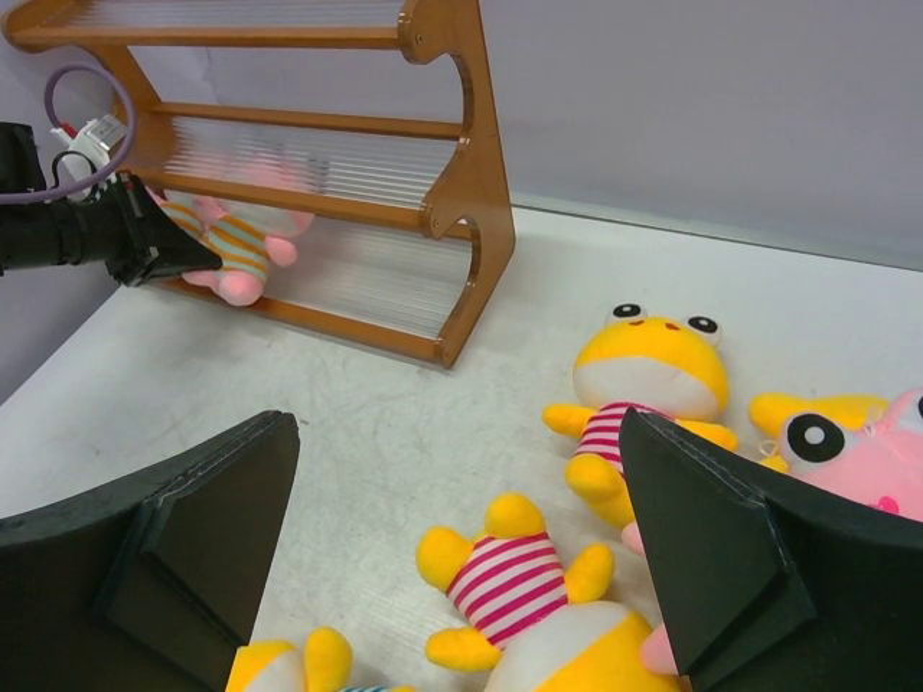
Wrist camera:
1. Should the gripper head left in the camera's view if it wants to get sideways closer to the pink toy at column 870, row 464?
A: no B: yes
A
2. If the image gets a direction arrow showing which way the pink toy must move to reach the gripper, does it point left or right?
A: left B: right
A
